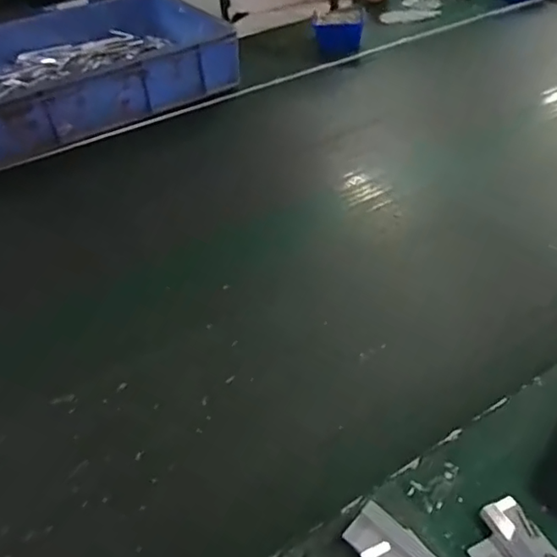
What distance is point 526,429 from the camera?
0.55m

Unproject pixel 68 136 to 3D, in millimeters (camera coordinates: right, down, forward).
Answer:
(-381, -259, 993)

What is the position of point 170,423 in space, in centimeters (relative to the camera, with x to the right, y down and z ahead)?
(-11.3, 15.1, 59.4)

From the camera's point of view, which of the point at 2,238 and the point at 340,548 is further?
the point at 2,238

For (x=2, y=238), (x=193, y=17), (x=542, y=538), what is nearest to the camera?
(x=542, y=538)

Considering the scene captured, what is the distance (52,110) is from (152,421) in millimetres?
621

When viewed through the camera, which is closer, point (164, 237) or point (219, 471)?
point (219, 471)

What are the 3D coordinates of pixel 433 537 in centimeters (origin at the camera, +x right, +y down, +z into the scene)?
(13.2, 21.8, 48.0)

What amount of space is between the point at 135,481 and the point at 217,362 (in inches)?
6.17

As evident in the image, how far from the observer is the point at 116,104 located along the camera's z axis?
3.272 feet

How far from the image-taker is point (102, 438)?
0.57 metres

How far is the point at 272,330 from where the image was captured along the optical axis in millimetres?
668

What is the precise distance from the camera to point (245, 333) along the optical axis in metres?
0.67

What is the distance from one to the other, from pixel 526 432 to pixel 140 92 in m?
0.84

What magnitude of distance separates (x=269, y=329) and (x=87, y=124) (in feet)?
1.91

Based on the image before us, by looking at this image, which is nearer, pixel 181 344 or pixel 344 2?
pixel 181 344

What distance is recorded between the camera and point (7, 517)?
0.53 metres

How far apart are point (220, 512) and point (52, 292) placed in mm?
424

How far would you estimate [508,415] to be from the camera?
56.3cm

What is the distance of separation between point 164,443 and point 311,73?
2.959ft

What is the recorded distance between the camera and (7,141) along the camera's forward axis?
0.95 meters

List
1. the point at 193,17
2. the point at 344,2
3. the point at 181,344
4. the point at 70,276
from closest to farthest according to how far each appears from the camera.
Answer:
the point at 181,344, the point at 70,276, the point at 193,17, the point at 344,2

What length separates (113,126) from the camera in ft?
3.36
